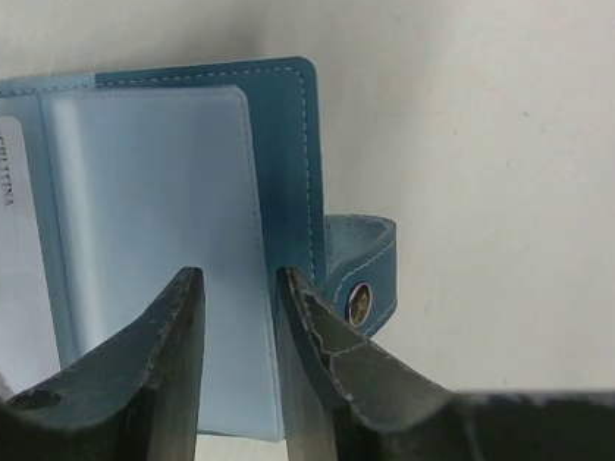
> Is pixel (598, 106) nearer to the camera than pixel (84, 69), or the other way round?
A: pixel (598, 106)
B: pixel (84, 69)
B
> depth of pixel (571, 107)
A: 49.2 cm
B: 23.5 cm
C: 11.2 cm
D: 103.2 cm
B
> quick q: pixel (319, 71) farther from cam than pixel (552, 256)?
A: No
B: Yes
A
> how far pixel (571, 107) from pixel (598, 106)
1.2 cm
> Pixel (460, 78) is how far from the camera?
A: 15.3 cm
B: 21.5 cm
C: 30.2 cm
B
